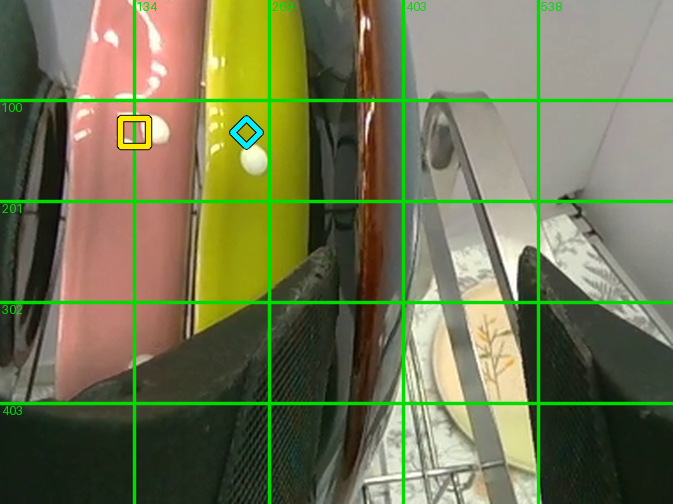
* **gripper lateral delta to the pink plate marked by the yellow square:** 6.3 cm left.
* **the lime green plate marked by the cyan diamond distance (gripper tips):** 4.9 cm.
